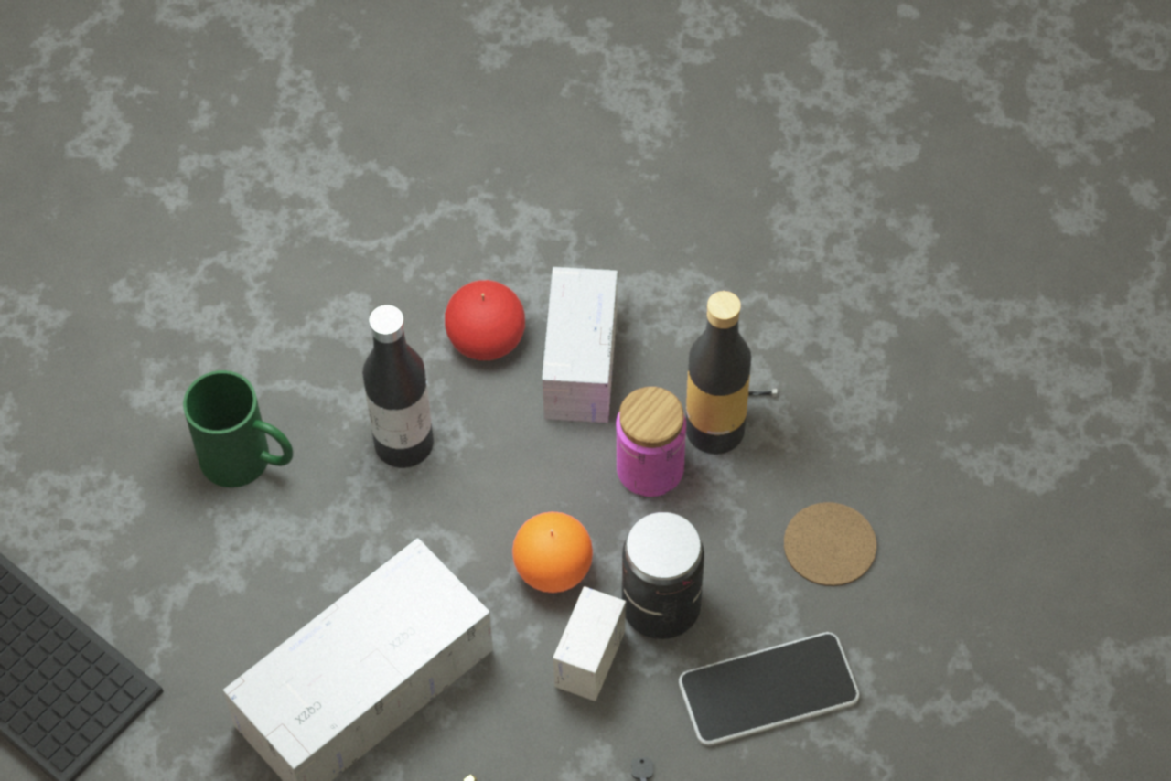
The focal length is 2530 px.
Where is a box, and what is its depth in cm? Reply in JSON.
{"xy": [580, 345], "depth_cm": 250.5}
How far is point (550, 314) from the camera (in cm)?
252.4
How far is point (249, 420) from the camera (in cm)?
243.2
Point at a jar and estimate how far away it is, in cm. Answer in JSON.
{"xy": [650, 442], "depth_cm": 241.3}
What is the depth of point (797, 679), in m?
2.397
